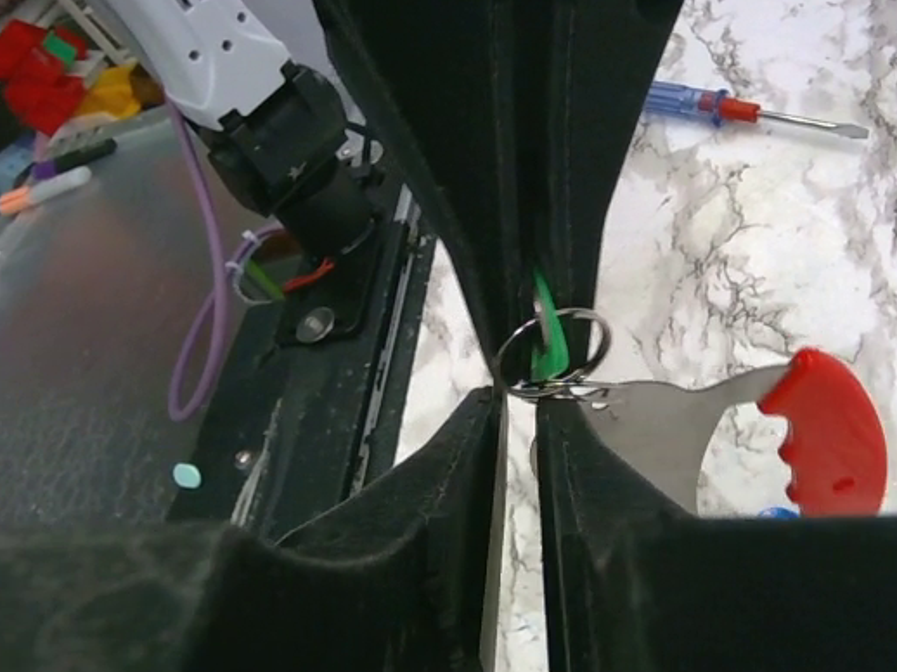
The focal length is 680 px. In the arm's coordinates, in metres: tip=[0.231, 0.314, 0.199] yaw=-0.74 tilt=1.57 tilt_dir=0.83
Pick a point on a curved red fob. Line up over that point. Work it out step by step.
Curved red fob: pixel (837, 452)
Spot straight below the gripper: (667, 632)
Error right in the picture ~ 0.070 m
Error up in the picture ~ 0.007 m
Picture right, in the arm's axes = (cos(yaw), sin(yaw)) = (cos(-0.74), sin(-0.74)) = (0.738, -0.674)
Picture up, in the arm's axes = (-sin(yaw), cos(yaw)) = (0.674, 0.738)
Move = error right * picture right + error up * picture up = 0.070 * (0.738, -0.674) + 0.007 * (0.674, 0.738) = (0.056, -0.042) m
Target = tip + move = (0.231, 0.314) + (0.056, -0.042) = (0.287, 0.272) m
Length of the move = sqrt(0.056**2 + (-0.042)**2) = 0.070 m
Already lined up (within 0.02 m)? 0.070 >= 0.02, so no
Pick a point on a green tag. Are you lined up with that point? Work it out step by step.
Green tag: pixel (548, 362)
Spot straight below the gripper: (667, 632)
Error right in the picture ~ 0.014 m (measured parallel to the ground, though from here the point appears left of the landing spot)
Error up in the picture ~ -0.008 m (measured parallel to the ground, though from here the point appears above the landing spot)
Picture right, in the arm's axes = (cos(yaw), sin(yaw)) = (cos(-0.74), sin(-0.74)) = (0.738, -0.674)
Picture up, in the arm's axes = (-sin(yaw), cos(yaw)) = (0.674, 0.738)
Move = error right * picture right + error up * picture up = 0.014 * (0.738, -0.674) + (-0.008) * (0.674, 0.738) = (0.005, -0.015) m
Target = tip + move = (0.231, 0.314) + (0.005, -0.015) = (0.236, 0.299) m
Length of the move = sqrt(0.005**2 + (-0.015)**2) = 0.016 m
Lined up (within 0.02 m)? 0.016 < 0.02, so yes
